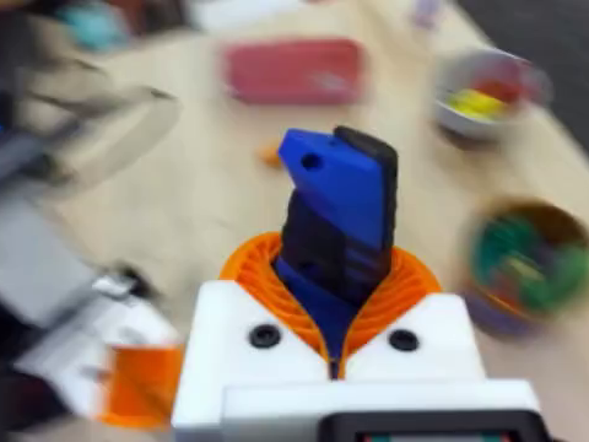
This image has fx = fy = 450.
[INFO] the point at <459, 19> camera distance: 81.5 cm
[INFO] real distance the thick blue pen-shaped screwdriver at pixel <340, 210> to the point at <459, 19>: 81.8 cm
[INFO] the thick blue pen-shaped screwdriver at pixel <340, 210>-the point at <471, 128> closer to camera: the thick blue pen-shaped screwdriver at pixel <340, 210>
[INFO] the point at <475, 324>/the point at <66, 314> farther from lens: the point at <475, 324>
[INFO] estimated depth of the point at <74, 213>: 64.8 cm
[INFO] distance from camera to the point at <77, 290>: 35.8 cm
